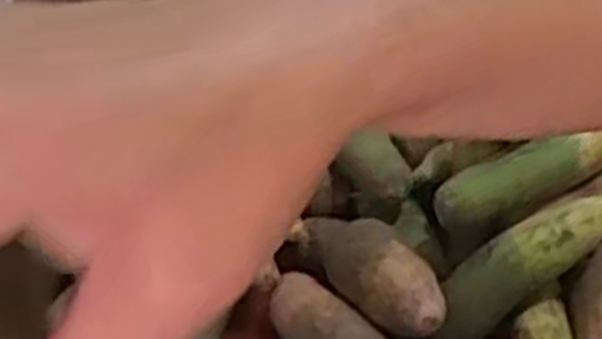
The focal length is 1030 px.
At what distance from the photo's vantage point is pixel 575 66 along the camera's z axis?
0.973 ft

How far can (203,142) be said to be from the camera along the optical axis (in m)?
0.205

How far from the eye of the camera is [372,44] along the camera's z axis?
229mm

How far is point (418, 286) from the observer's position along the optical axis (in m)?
0.847

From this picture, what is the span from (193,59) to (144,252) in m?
0.040

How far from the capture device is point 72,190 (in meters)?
0.196

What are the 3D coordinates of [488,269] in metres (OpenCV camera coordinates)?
(0.159, 0.084, 0.857)

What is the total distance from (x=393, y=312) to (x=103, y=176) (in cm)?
66.3

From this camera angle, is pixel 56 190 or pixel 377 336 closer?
pixel 56 190

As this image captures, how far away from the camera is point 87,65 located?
20.7cm

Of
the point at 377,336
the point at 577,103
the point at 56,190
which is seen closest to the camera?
the point at 56,190

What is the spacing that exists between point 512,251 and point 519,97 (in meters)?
0.580

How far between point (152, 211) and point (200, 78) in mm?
28

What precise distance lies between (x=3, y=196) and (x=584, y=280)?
740mm

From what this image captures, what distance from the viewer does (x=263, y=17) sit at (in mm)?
228

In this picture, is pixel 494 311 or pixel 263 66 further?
pixel 494 311

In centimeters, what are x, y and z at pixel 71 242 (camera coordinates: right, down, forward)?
(-4.5, 1.4, 20.1)

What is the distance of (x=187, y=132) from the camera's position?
204mm

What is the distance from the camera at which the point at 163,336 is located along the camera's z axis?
0.214 meters

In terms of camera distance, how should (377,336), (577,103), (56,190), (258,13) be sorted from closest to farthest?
(56,190)
(258,13)
(577,103)
(377,336)

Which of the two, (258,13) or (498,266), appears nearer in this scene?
(258,13)

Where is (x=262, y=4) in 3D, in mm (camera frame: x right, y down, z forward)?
(-9, -37, 232)
